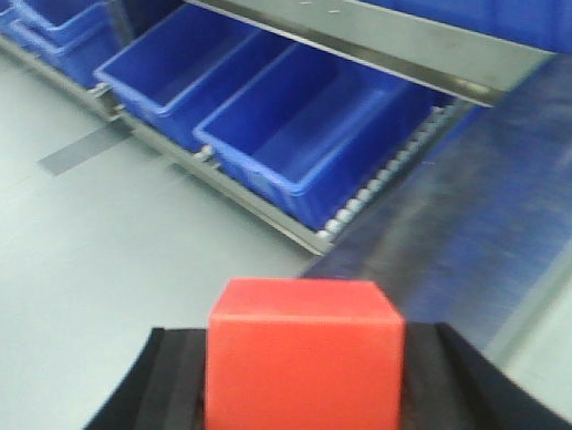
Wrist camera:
Guess how far the red block seen at <305, 393> is from the lens. Measure in cm. Tell me briefly. Its depth is about 9.6 centimetres.
Measure how far the shiny steel tabletop seen at <498, 210> and the red block seen at <305, 393> are from each other. Measure in cm. Tell me briefly. I'd say 36.3 centimetres.
How much distance separates the camera from the shiny steel tabletop seen at <498, 210>? Measure in cm. Tell me briefly. The depth is 42.1 centimetres.
